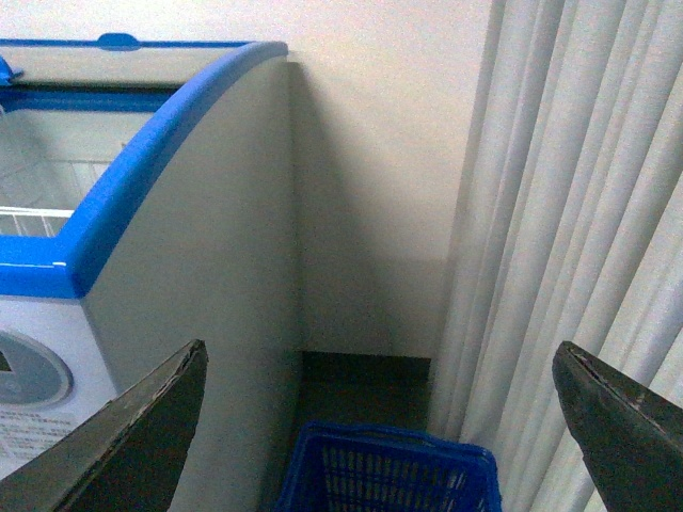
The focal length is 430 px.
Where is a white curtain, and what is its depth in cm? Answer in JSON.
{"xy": [576, 213], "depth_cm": 40.8}
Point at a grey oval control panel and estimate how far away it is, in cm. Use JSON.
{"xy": [27, 372], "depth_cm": 27.5}
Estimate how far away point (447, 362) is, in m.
0.744
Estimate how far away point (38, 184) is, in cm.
75.5
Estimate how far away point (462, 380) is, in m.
0.695
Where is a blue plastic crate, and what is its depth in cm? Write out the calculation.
Pixel: (384, 469)
Opposite edges: (289, 466), (495, 466)
Apparent span = 495 - 289 = 206 px
Real span ≈ 30.1 cm
Distance from the camera = focal length * real span / apparent span = 430 * 30.1 / 206 = 62.8 cm
